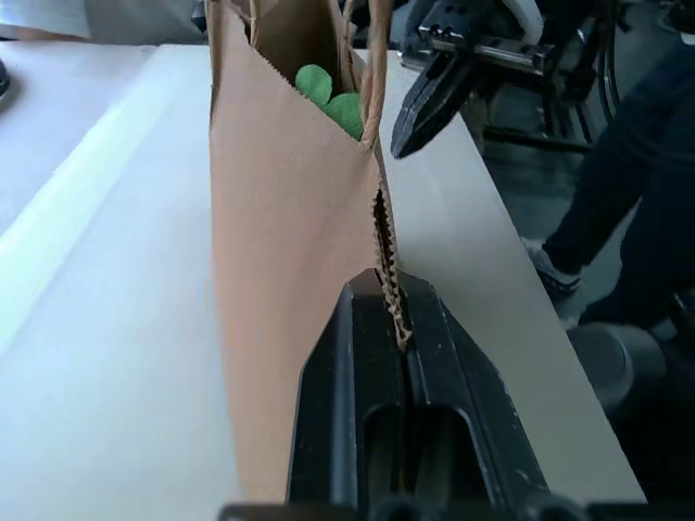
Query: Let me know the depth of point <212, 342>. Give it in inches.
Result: 9.4
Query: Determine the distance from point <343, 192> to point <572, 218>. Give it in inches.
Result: 47.5
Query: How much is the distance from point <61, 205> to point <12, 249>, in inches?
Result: 2.0
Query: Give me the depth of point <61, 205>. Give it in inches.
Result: 12.7
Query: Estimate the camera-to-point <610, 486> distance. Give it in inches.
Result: 7.5
